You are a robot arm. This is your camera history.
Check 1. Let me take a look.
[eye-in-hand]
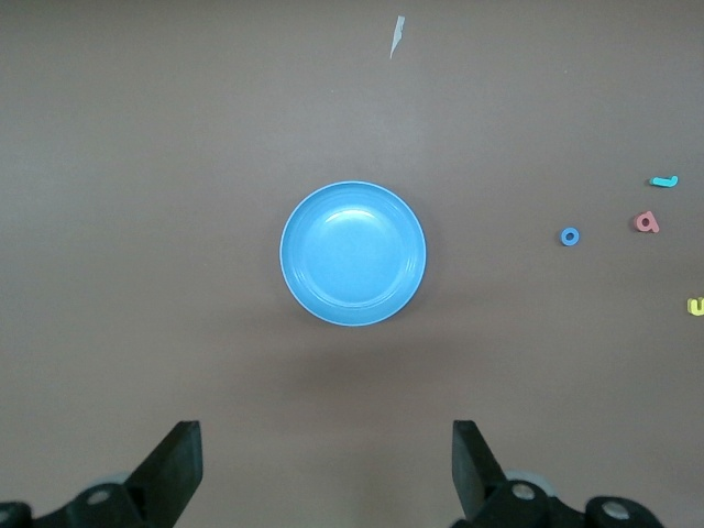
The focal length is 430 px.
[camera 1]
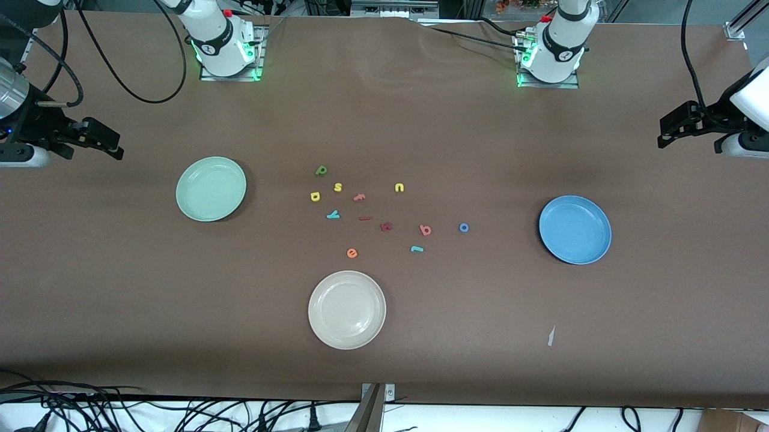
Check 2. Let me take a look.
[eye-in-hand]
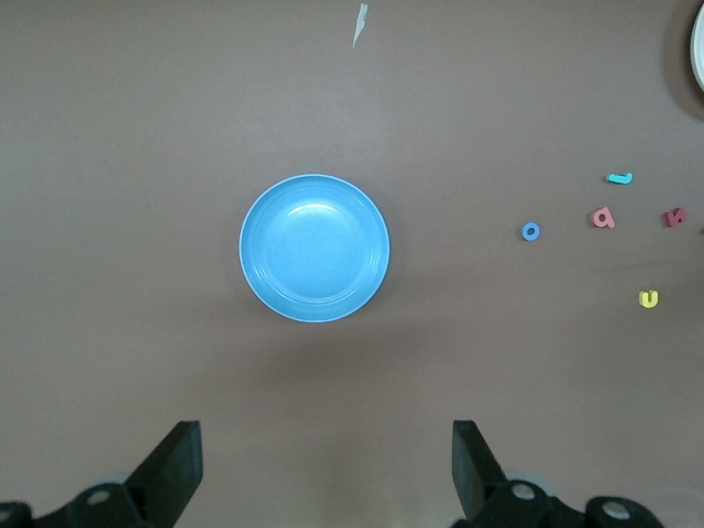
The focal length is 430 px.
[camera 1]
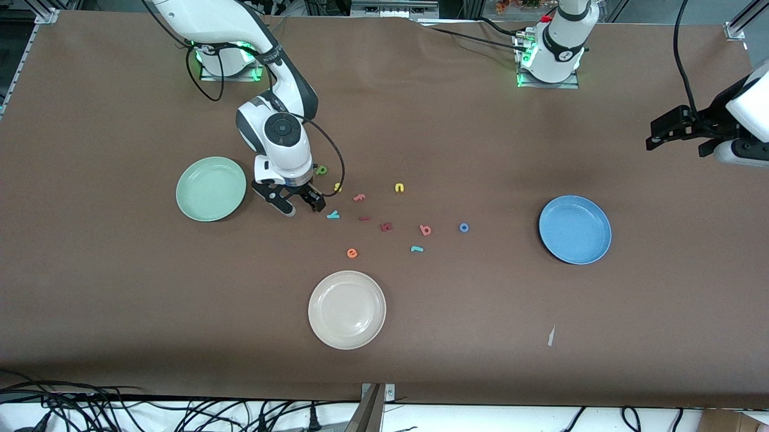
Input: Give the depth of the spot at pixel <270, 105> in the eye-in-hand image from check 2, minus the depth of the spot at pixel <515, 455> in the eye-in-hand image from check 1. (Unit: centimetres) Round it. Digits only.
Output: -9
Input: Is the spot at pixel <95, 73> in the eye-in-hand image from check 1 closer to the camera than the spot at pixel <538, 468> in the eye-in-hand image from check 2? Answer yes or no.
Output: Yes
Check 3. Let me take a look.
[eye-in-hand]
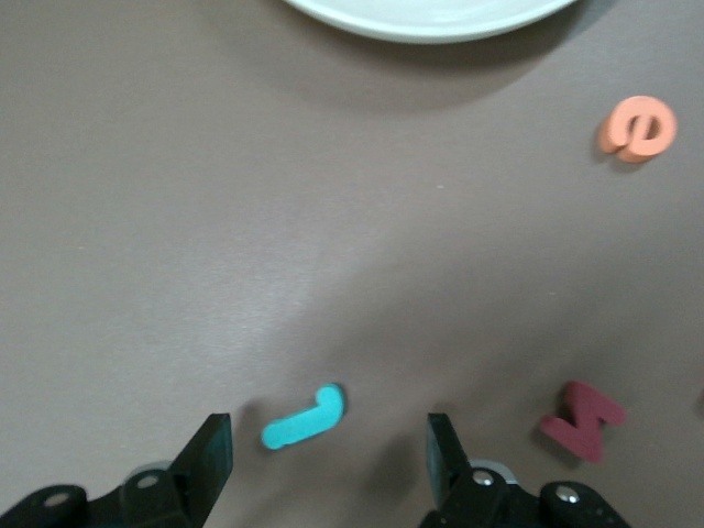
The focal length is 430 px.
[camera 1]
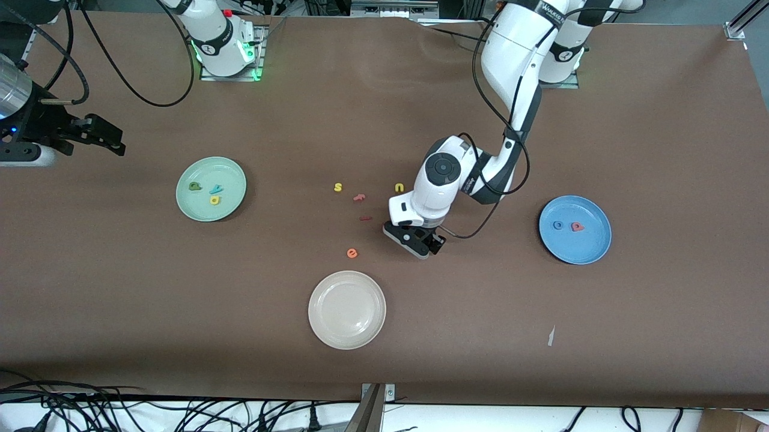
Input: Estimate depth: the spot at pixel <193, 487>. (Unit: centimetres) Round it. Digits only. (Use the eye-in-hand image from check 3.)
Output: 12
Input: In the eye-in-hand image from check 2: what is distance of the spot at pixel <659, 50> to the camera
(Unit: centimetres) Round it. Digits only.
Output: 57
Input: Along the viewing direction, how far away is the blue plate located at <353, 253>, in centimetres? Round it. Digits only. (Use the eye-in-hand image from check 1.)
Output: 59
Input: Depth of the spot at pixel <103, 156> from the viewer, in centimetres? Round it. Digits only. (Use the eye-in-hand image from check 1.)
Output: 58
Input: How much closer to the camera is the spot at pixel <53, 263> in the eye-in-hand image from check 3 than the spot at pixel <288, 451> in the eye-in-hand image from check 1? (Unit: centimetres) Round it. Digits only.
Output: 46
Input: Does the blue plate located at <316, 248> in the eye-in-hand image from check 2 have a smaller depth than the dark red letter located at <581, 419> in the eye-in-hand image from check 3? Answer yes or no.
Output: No
